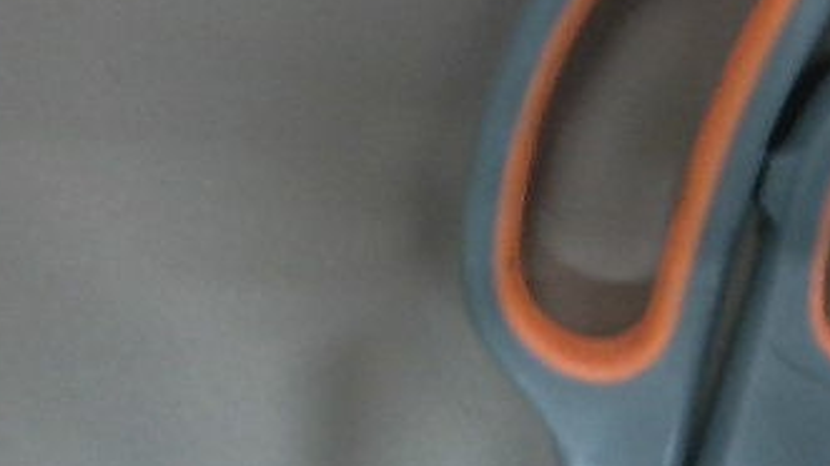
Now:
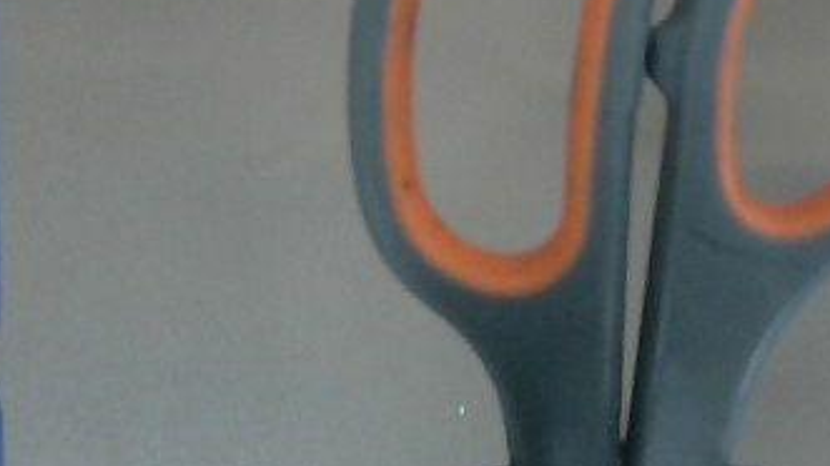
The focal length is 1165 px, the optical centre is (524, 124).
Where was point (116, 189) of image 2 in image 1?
[143, 283]
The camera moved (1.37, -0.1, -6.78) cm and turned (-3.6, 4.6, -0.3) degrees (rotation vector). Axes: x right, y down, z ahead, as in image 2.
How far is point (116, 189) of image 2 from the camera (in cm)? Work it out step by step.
Same point in image 1: (143, 283)
Lens distortion: small
Without the rotation = (143, 283) rotated by (3.6, -4.6, 0.3) degrees = (39, 210)
Shift in x = 39 - 116 = -77 px
Pixels from centre = 39 - 524 = -485 px
Depth = (focal length × move right - pixels from centre × move ahead) / shift = (1165 × 1.37 - (-485) × (-6.78)) / (-77) = (1596.05 - 3288.3) / (-77) = -1692.25 / (-77) = 22.0 cm
